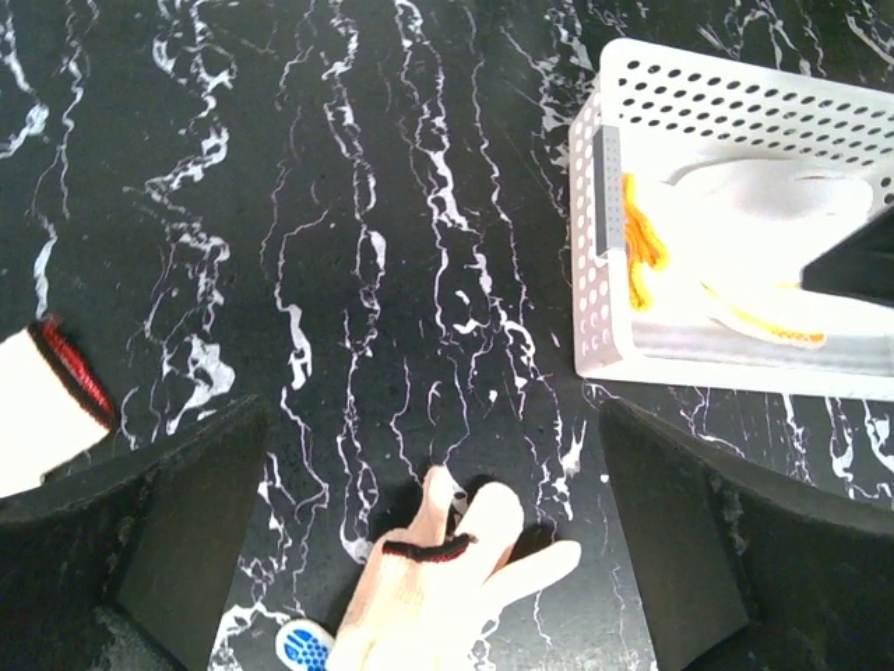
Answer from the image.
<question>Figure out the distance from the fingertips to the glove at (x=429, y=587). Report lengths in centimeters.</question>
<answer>Something like 15.7 cm.</answer>
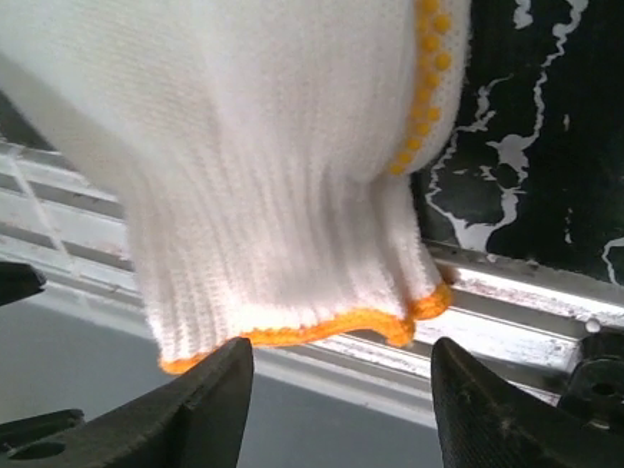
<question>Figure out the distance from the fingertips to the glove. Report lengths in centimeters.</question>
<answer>Something like 7.1 cm.</answer>
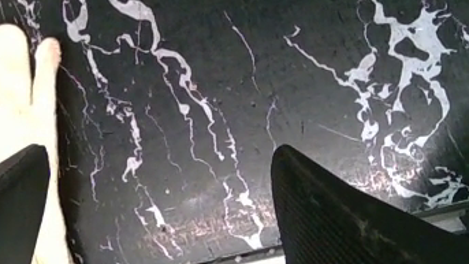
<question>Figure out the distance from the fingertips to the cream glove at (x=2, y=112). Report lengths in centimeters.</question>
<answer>Something like 27.2 cm.</answer>
